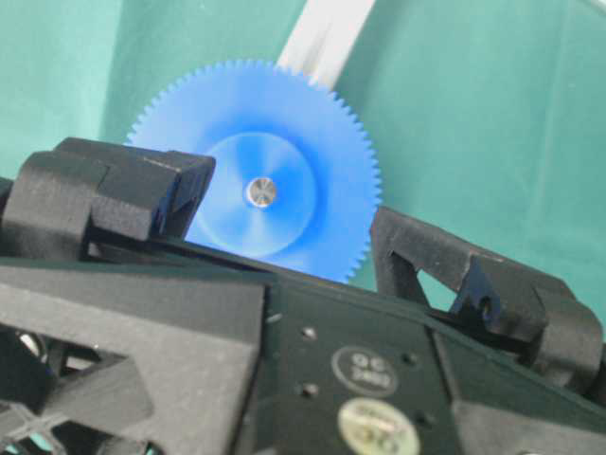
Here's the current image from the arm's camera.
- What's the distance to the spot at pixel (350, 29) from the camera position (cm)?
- 28.3 cm
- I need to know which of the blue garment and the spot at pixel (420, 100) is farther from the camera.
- blue garment not visible
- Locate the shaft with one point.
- (260, 191)
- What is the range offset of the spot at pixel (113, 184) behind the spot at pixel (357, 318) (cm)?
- 2.3 cm
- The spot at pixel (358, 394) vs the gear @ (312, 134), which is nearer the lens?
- the spot at pixel (358, 394)
